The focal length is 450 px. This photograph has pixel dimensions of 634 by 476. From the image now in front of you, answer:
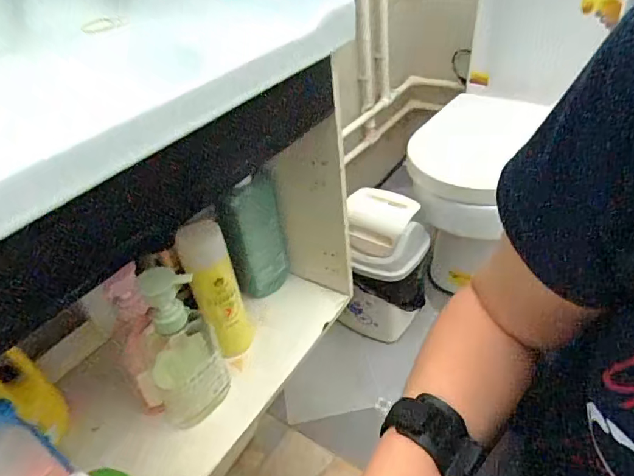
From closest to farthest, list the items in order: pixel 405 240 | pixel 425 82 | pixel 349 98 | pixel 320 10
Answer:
pixel 320 10, pixel 405 240, pixel 349 98, pixel 425 82

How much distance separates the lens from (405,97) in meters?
1.463

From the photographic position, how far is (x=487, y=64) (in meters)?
1.149

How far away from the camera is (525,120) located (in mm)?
1186

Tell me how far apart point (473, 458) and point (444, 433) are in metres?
0.022

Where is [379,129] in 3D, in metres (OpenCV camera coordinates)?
(0.200, -0.346, 1.446)

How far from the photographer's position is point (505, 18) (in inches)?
39.64

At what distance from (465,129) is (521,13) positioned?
11.68 inches

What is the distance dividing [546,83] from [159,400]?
3.819 feet

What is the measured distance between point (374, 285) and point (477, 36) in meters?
0.635

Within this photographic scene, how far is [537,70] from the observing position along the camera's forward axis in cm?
113.5

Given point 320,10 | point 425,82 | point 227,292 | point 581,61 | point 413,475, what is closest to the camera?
point 413,475

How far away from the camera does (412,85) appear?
151.7 cm

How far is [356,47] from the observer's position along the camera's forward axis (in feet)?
3.899

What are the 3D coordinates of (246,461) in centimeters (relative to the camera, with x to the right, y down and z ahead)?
(-13.7, 43.5, 88.0)

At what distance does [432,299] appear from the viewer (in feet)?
4.148

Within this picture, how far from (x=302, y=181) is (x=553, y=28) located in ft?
2.593

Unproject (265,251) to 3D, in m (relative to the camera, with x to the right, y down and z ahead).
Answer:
(-0.078, 0.020, 0.688)

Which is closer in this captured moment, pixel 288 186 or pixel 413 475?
pixel 413 475

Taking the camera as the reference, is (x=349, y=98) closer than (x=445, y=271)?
No

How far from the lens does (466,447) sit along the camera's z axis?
28.8cm

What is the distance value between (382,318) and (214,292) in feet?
1.933

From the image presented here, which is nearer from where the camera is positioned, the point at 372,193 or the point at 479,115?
the point at 372,193
